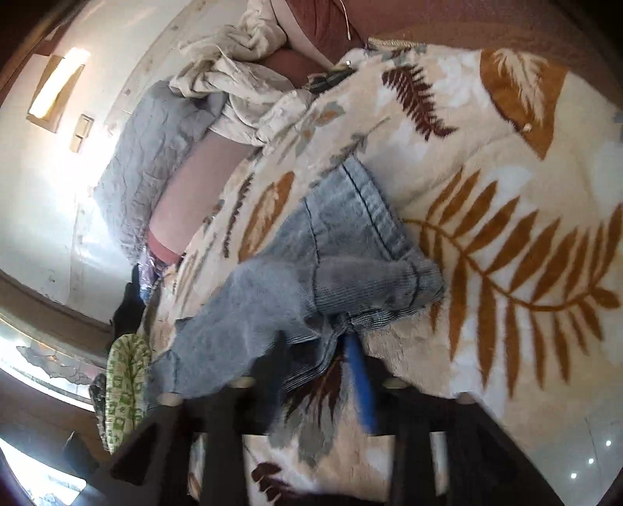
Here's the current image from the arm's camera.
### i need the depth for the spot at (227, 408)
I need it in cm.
6.1 centimeters, roughly.

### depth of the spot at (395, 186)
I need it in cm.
The spot at (395, 186) sits about 18.4 centimeters away.

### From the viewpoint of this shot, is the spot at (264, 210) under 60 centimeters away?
yes

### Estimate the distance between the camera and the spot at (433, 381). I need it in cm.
Depth: 11.5 centimeters.

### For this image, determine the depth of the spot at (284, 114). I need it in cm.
Depth: 42.8 centimeters.

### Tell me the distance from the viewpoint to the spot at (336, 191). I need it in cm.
I'd estimate 21.4 centimeters.

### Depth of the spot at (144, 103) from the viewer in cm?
About 46.4 centimeters from the camera.

